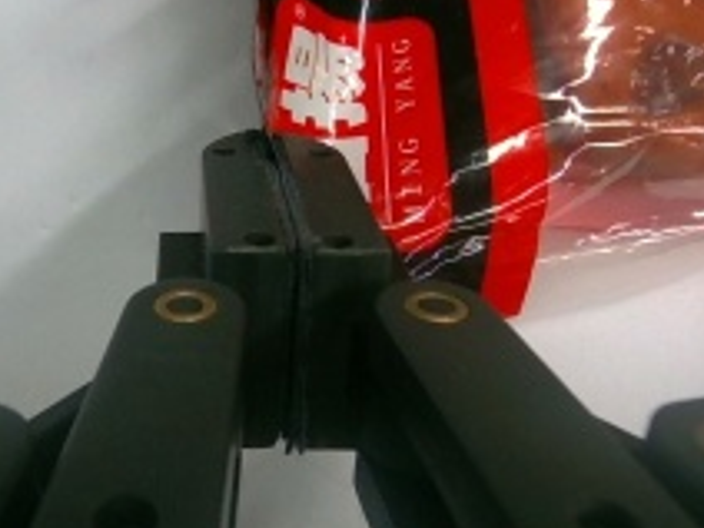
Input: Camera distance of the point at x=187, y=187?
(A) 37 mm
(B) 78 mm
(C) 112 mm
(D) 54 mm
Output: C
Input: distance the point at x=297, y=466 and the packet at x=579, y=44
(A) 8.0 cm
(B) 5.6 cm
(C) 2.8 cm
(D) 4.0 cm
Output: A
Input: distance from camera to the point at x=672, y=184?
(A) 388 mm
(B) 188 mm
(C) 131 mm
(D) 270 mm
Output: C
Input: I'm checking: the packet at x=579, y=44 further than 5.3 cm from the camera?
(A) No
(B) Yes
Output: B
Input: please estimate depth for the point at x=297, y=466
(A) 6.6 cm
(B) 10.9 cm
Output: B
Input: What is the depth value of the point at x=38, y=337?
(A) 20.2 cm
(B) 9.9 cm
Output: B
